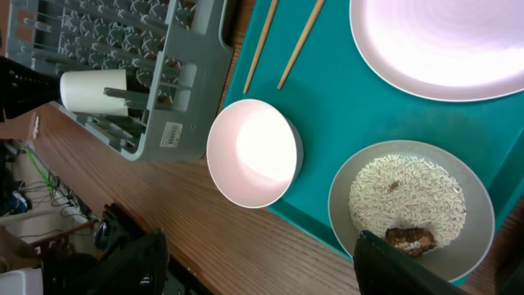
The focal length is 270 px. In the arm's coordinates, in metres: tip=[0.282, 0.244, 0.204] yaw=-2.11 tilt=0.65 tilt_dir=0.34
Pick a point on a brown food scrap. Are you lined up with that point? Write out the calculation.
Brown food scrap: at (412, 240)
Spot straight below the gripper: (360, 176)
Error right in the image: about 0.047 m
Error up in the image: about -0.049 m
Image right, in the arm's axes = (cos(yaw), sin(yaw)) = (cos(-2.11), sin(-2.11)) = (-0.513, -0.858)
Image up, in the arm's axes = (-sin(yaw), cos(yaw)) = (0.858, -0.513)
Move = error right * image right + error up * image up = 0.047 * (-0.513, -0.858) + (-0.049) * (0.858, -0.513) = (-0.066, -0.015) m
New position = tip + move = (0.282, 0.244) + (-0.066, -0.015) = (0.216, 0.229) m
Length of the move = sqrt((-0.066)^2 + (-0.015)^2) = 0.068 m
Lined up (within 0.02 m)? 0.068 >= 0.02, so no
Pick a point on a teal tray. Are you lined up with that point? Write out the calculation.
Teal tray: at (350, 113)
Spot straight below the gripper: (360, 176)
Error right in the image: about -0.013 m
Error up in the image: about 0.064 m
Image right, in the arm's axes = (cos(yaw), sin(yaw)) = (cos(-2.11), sin(-2.11)) = (-0.513, -0.858)
Image up, in the arm's axes = (-sin(yaw), cos(yaw)) = (0.858, -0.513)
Move = error right * image right + error up * image up = -0.013 * (-0.513, -0.858) + 0.064 * (0.858, -0.513) = (0.062, -0.022) m
New position = tip + move = (0.282, 0.244) + (0.062, -0.022) = (0.344, 0.222) m
Length of the move = sqrt(0.062^2 + (-0.022)^2) = 0.066 m
Lined up (within 0.02 m)? 0.066 >= 0.02, so no
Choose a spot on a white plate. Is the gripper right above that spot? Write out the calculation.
White plate: at (440, 46)
Spot straight below the gripper: (360, 176)
Error right in the image: about 0.066 m
Error up in the image: about 0.121 m
Image right, in the arm's axes = (cos(yaw), sin(yaw)) = (cos(-2.11), sin(-2.11)) = (-0.513, -0.858)
Image up, in the arm's axes = (-sin(yaw), cos(yaw)) = (0.858, -0.513)
Move = error right * image right + error up * image up = 0.066 * (-0.513, -0.858) + 0.121 * (0.858, -0.513) = (0.070, -0.119) m
New position = tip + move = (0.282, 0.244) + (0.070, -0.119) = (0.352, 0.125) m
Length of the move = sqrt(0.070^2 + (-0.119)^2) = 0.138 m
Lined up (within 0.02 m)? 0.138 >= 0.02, so no
